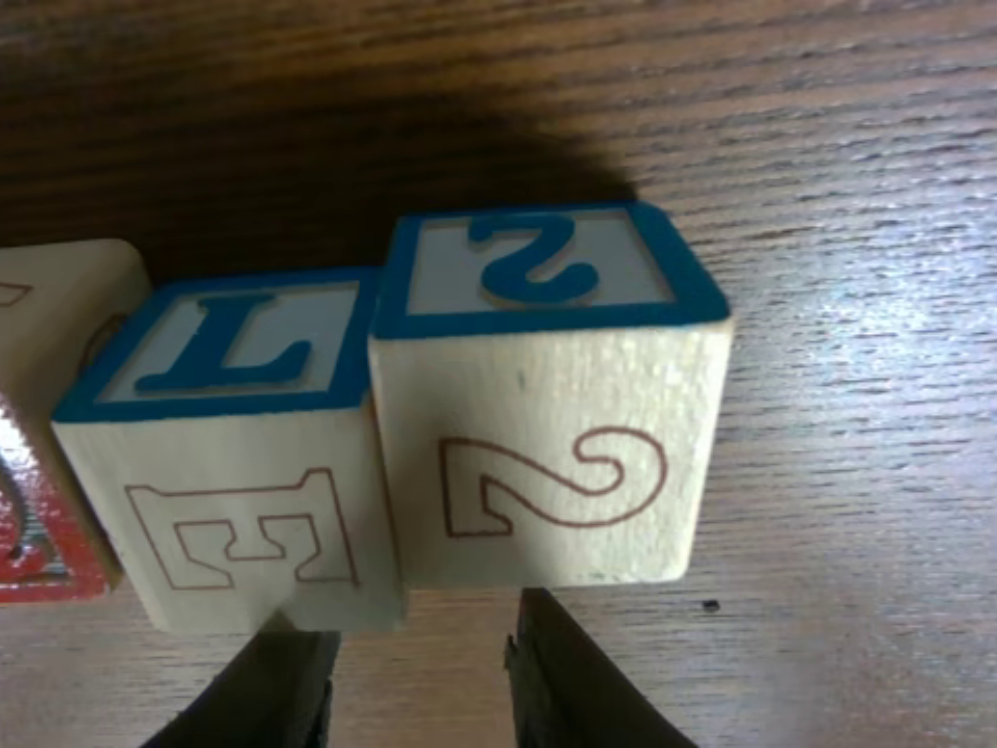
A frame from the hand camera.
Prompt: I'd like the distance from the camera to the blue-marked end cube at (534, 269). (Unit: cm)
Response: 6.2 cm

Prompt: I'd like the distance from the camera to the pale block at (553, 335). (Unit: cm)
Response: 5.3 cm

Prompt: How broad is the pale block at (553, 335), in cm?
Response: 2.8 cm

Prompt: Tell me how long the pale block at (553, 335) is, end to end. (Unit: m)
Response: 0.039 m

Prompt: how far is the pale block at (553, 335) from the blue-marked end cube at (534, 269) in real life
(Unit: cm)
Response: 1.2 cm

